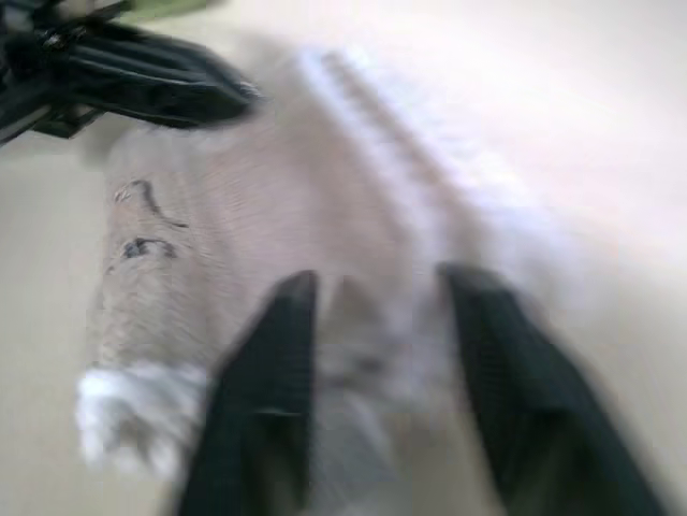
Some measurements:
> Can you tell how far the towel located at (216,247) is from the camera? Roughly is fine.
13cm
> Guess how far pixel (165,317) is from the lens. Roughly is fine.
11cm
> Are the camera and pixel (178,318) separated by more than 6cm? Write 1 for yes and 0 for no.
1
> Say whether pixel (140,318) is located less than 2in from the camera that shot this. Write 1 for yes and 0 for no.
0
